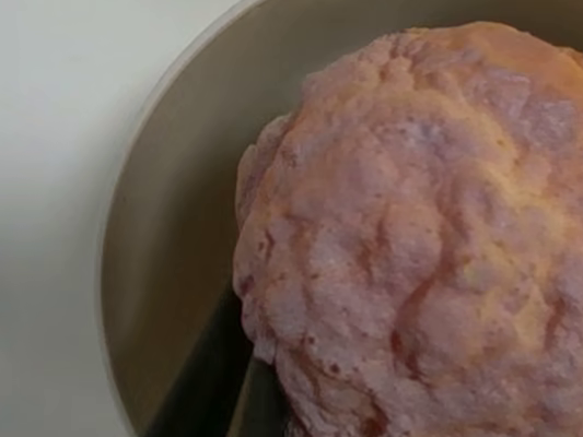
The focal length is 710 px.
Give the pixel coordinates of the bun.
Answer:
[461,264]

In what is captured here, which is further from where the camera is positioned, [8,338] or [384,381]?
[8,338]

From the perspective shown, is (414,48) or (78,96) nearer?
(414,48)

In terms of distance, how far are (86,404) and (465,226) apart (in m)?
0.162

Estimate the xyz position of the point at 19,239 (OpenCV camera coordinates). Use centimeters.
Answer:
(-7.9, 0.7, 21.8)

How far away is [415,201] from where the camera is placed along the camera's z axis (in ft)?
0.264

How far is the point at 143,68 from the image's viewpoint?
0.709 ft

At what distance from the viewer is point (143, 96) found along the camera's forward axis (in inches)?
8.48

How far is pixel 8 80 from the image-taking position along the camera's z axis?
0.733ft

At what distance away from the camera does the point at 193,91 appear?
0.158m

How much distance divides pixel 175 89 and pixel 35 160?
8.2 cm

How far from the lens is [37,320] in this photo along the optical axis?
21.5 centimetres

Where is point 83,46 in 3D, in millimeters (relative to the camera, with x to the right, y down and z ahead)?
(-60, -50, 220)

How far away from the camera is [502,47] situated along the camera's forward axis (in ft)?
0.298

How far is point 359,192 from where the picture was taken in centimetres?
8.1

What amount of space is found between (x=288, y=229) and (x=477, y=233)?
23mm

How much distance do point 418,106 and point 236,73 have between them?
0.083 m

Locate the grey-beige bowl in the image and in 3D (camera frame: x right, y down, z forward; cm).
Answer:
(163,144), at (-2.7, -1.6, 15.9)

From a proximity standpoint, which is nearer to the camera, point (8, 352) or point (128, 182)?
point (128, 182)
